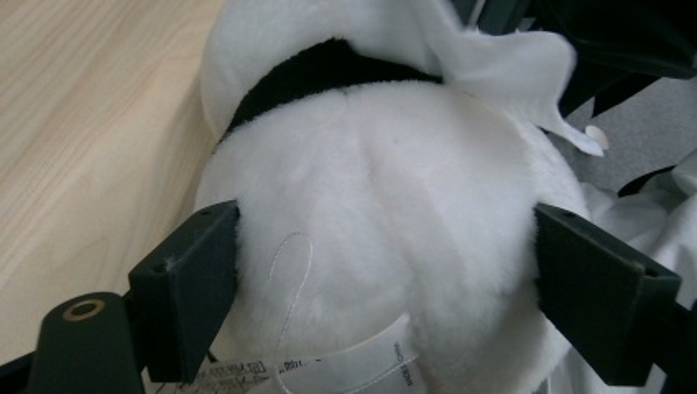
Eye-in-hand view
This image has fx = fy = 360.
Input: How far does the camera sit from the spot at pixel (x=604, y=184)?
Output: Approx. 1347 mm
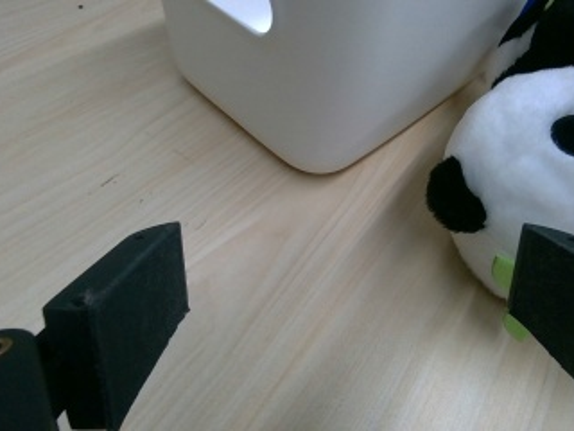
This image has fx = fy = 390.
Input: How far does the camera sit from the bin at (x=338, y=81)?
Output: Approx. 197 mm
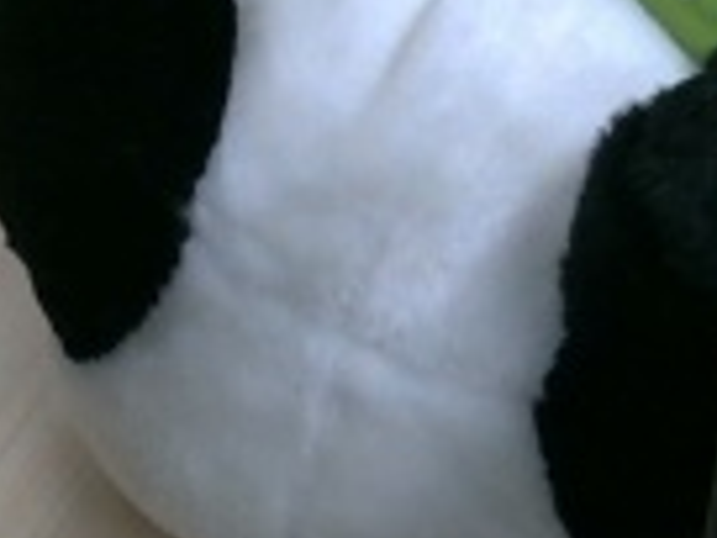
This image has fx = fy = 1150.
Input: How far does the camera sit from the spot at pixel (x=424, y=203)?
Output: Approx. 158 mm
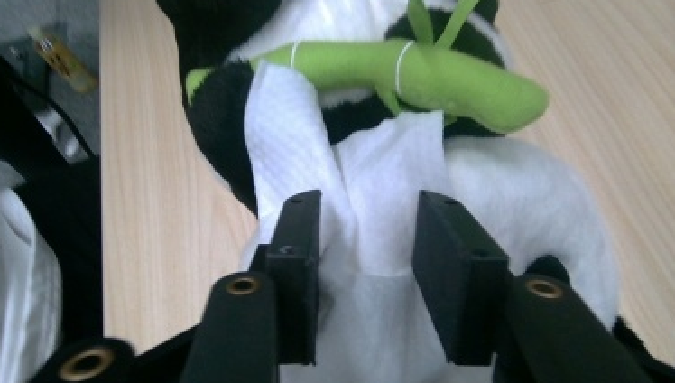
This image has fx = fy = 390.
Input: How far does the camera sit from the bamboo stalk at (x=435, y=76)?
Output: Approx. 117 mm
